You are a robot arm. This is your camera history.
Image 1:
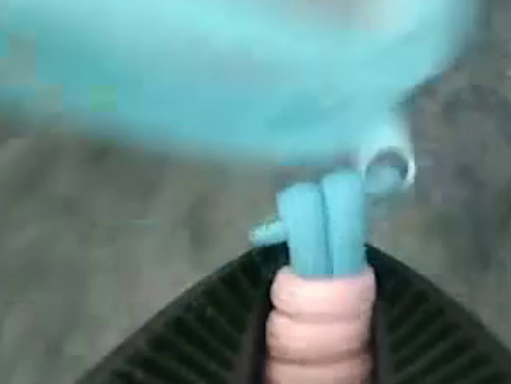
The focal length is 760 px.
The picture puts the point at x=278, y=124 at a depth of 0.183 m.
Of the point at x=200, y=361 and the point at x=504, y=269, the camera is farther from the point at x=504, y=269.
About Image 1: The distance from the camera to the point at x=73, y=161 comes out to 0.194 m.
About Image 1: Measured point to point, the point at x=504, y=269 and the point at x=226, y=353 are 0.104 m apart.
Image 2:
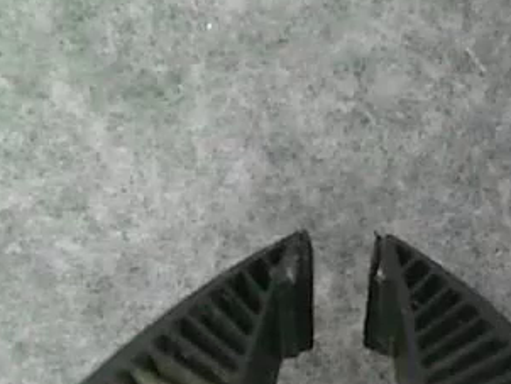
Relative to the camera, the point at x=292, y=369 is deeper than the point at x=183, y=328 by 0.027 m.
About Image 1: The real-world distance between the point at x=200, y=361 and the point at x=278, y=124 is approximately 0.089 m.
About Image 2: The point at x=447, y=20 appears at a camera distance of 0.136 m.
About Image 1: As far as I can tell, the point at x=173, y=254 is 0.193 m from the camera.
